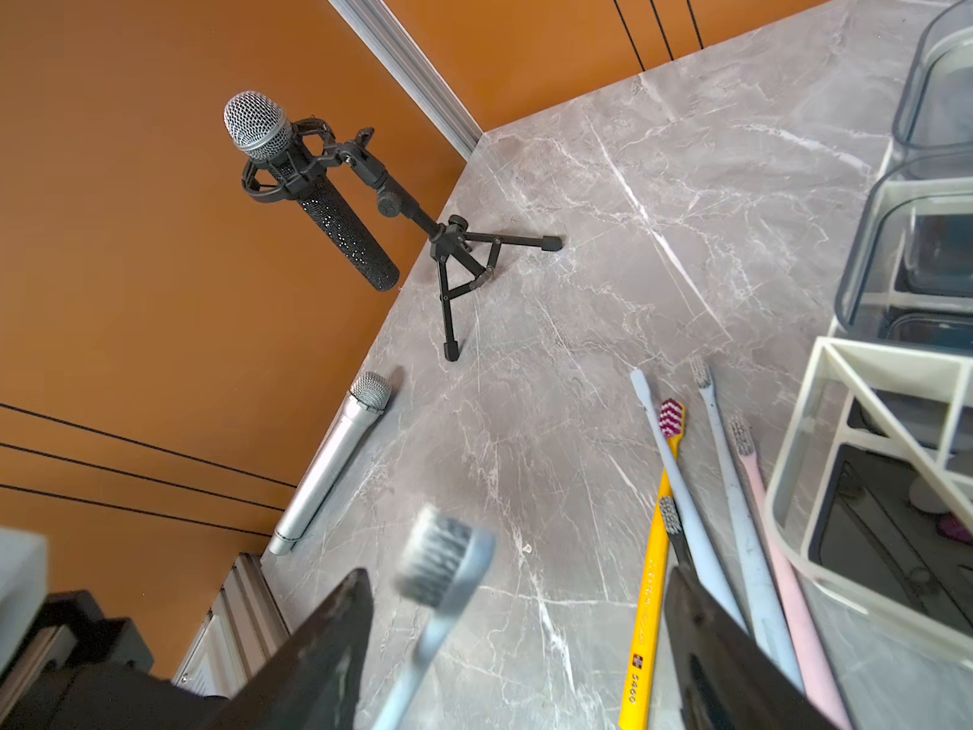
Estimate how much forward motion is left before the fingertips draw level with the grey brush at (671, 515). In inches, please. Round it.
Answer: Roughly 5 in.
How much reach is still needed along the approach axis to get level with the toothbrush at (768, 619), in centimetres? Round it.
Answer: Roughly 7 cm.
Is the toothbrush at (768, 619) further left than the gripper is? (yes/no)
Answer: No.
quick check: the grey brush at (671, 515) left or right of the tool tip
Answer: Right.
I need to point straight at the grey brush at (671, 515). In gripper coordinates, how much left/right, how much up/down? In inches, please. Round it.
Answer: 4 in to the right, then 4 in down.
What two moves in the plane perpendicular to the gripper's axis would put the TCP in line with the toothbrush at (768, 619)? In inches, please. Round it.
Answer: 5 in to the right, then 4 in down.
